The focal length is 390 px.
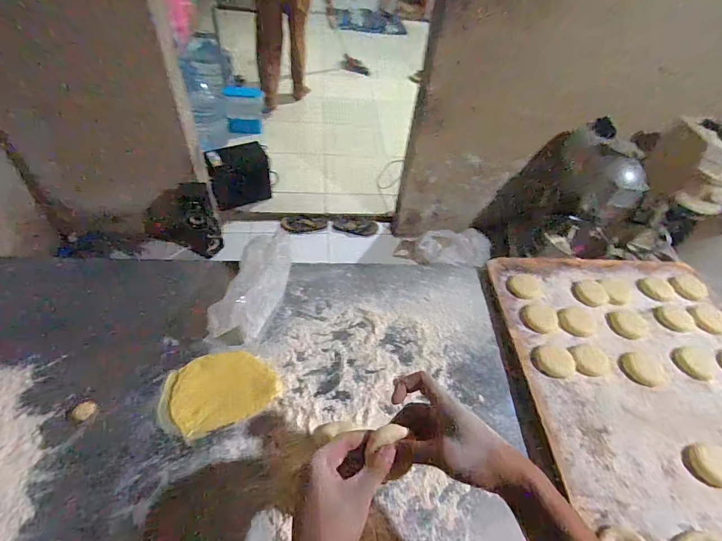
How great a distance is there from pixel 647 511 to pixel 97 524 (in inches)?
25.65

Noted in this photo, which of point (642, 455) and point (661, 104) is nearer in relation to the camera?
point (642, 455)

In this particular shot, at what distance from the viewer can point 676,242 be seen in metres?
1.763

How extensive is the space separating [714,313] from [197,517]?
2.819ft

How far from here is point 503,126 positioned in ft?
5.878

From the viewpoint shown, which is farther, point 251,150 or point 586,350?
point 251,150

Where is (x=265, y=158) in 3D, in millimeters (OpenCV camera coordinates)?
(-520, -612, 2117)

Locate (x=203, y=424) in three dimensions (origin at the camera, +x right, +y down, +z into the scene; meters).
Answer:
(-0.209, 0.205, 0.514)

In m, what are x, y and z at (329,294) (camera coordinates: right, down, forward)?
(-0.055, 0.042, 0.672)

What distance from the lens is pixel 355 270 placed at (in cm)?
72.1

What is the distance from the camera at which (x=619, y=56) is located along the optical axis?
152.5cm

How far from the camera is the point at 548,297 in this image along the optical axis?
68.3cm

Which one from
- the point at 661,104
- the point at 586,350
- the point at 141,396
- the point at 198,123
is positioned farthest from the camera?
the point at 198,123

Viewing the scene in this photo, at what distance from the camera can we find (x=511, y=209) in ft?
6.378

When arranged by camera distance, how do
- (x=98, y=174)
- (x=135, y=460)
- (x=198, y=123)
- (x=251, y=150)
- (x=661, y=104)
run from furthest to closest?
(x=198, y=123) > (x=251, y=150) > (x=661, y=104) > (x=98, y=174) > (x=135, y=460)

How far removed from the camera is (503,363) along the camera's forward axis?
2.001 feet

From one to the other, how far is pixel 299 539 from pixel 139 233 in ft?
4.979

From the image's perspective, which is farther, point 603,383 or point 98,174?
point 98,174

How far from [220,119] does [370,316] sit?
2442mm

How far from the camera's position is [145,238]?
157.5cm

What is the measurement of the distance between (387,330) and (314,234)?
4.729 ft

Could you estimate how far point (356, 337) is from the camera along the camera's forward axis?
0.625m

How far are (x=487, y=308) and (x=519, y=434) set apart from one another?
0.704 ft
